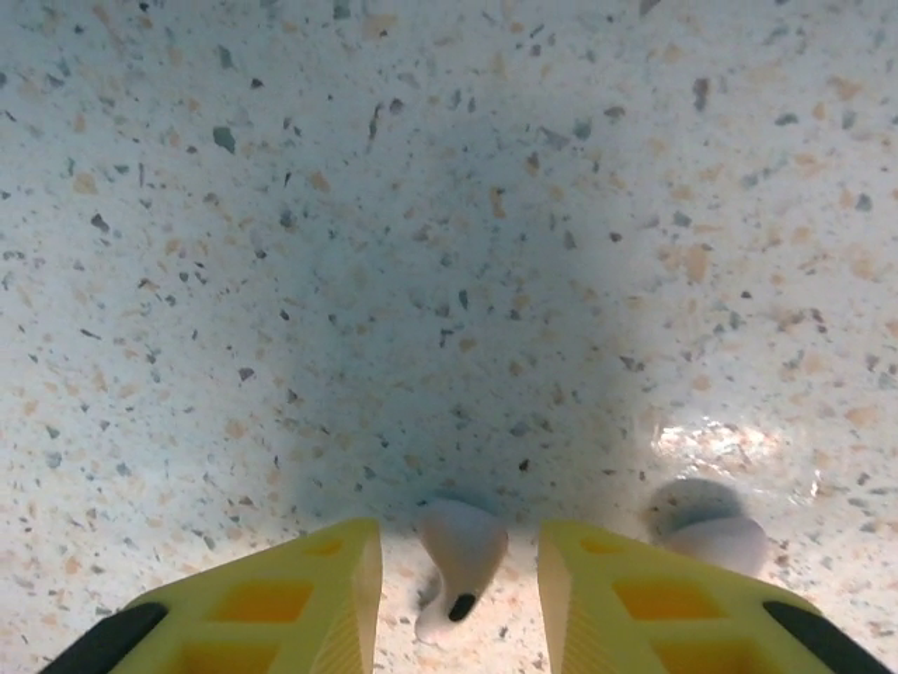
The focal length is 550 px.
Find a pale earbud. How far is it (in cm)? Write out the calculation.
Position in the image: (466, 541)
Edge pixels: (460, 622), (463, 502)
Size in the image = sqrt((463 - 460)**2 + (622 - 502)**2) = 120 px
Physical size ~ 2.0 cm
Distance from the camera = focal length * physical size / size in the image = 550 * 2.0 / 120 = 9.2 cm
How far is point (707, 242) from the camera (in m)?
0.083
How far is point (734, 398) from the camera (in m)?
0.090
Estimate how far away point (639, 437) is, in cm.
9.4
